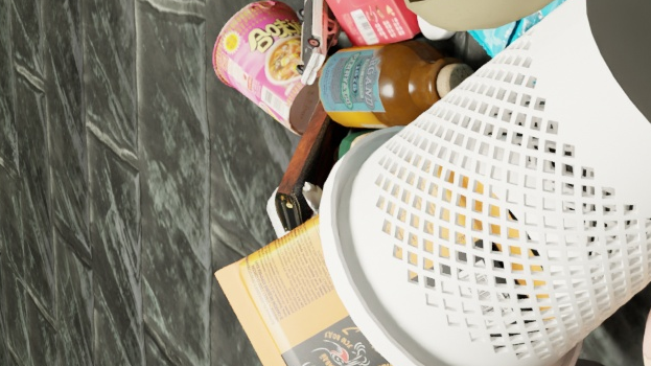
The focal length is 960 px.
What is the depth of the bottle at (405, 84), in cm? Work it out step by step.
Edge pixels: (318, 91), (472, 72)
Actual span ≈ 12.0 cm
Span in the image = √((472 - 318)² + (91 - 72)²) = 155 px
Distance from the camera = focal length · actual span / span in the image = 960 · 12.0 / 155 = 74.3 cm
